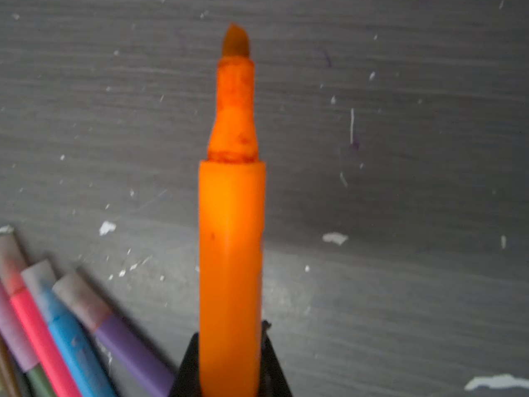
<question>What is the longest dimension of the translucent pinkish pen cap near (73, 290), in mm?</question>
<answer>About 37 millimetres.</answer>
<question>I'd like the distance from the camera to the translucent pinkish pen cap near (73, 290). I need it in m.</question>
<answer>0.172 metres.</answer>
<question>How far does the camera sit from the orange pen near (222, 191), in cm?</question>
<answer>Looks like 5.7 centimetres.</answer>
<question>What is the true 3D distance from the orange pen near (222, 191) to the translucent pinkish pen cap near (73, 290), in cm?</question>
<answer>Somewhere around 16.1 centimetres.</answer>
